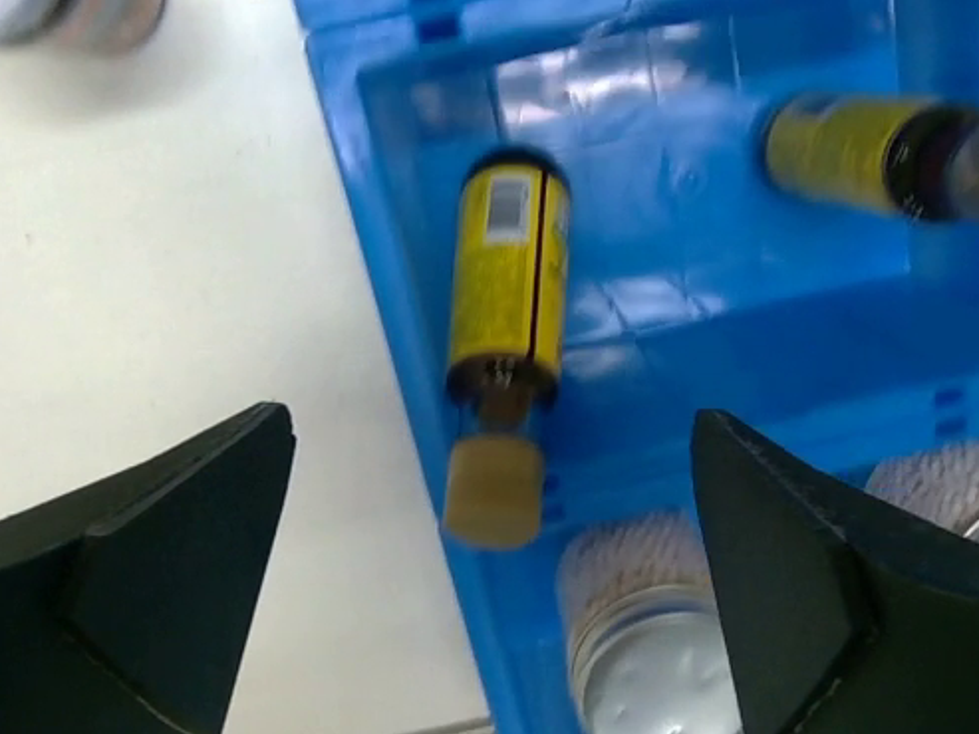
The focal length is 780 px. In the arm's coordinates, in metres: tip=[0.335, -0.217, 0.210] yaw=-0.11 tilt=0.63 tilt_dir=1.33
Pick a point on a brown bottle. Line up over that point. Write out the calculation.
Brown bottle: at (509, 302)
Going straight down, the gripper lands at: (469, 301)
Error right in the picture ~ 0.013 m
Error up in the picture ~ 0.000 m
Picture right, in the arm's axes = (cos(yaw), sin(yaw)) = (cos(-0.11), sin(-0.11)) = (0.994, -0.110)
Picture up, in the arm's axes = (-sin(yaw), cos(yaw)) = (0.110, 0.994)
Move = error right * picture right + error up * picture up = 0.013 * (0.994, -0.110) + 0.000 * (0.110, 0.994) = (0.013, -0.001) m
New position = tip + move = (0.335, -0.217) + (0.013, -0.001) = (0.348, -0.218) m
Distance to move = sqrt(0.013**2 + (-0.001)**2) = 0.013 m
Lined up already (within 0.02 m)? 0.013 < 0.02, so yes
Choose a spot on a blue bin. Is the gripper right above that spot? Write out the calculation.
Blue bin: at (398, 221)
Going straight down, the gripper lands at: (469, 301)
Error right in the picture ~ -0.021 m
Error up in the picture ~ 0.028 m
Picture right, in the arm's axes = (cos(yaw), sin(yaw)) = (cos(-0.11), sin(-0.11)) = (0.994, -0.110)
Picture up, in the arm's axes = (-sin(yaw), cos(yaw)) = (0.110, 0.994)
Move = error right * picture right + error up * picture up = -0.021 * (0.994, -0.110) + 0.028 * (0.110, 0.994) = (-0.018, 0.030) m
New position = tip + move = (0.335, -0.217) + (-0.018, 0.030) = (0.317, -0.187) m
Distance to move = sqrt((-0.018)**2 + 0.030**2) = 0.035 m
Lined up (within 0.02 m)? 0.035 >= 0.02, so no
